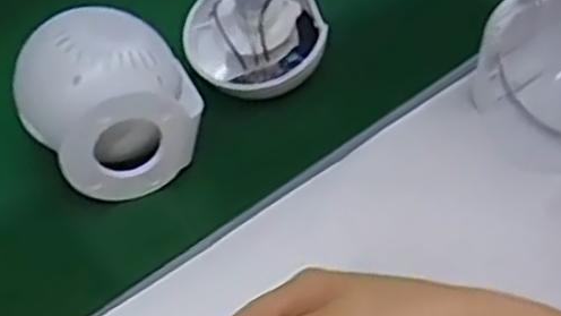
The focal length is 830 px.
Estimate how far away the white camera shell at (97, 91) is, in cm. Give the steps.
Edges: (44, 22), (172, 180)
Real size ≈ 13.8 cm
Apparent size = √((172 − 44)² + (180 − 22)²) = 203 px
Distance from the camera = focal length × real size ÷ apparent size = 830 × 13.8 ÷ 203 = 56.4 cm
